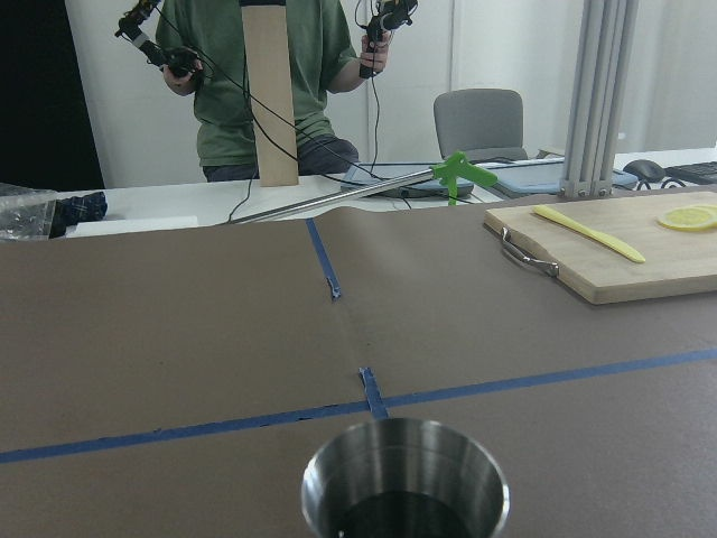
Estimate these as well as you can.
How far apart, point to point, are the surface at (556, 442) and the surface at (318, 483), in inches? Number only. 7.7
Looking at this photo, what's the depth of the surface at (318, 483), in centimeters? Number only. 15.0
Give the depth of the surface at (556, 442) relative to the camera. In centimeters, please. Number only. 29.7
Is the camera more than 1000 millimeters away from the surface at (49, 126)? Yes
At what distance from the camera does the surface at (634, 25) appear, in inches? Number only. 25.8
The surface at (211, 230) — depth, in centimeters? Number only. 65.8
